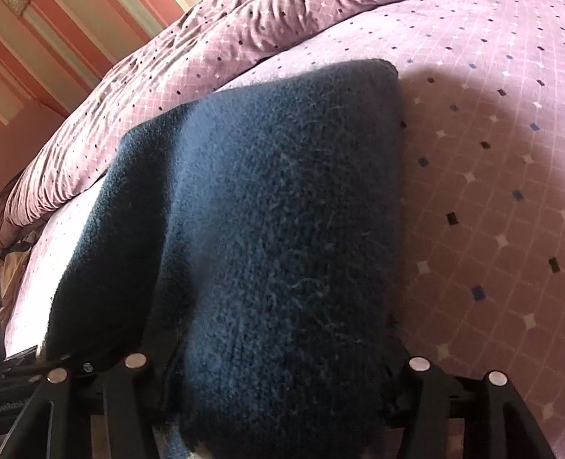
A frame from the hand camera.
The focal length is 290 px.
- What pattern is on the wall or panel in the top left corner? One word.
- Stripes
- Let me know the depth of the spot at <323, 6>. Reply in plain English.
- The spot at <323, 6> sits 16.1 in from the camera.
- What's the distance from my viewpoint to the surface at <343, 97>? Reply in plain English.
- The distance from the camera to the surface at <343, 97> is 5.0 in.
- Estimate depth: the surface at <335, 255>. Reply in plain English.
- The surface at <335, 255> appears at a camera distance of 3.2 in.
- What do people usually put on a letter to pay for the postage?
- A stamp
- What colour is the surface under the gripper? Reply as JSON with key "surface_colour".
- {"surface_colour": "pink"}
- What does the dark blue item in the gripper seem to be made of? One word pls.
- Fabric
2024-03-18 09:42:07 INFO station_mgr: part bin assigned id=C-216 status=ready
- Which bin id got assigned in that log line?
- The assigned bin id is C-216.
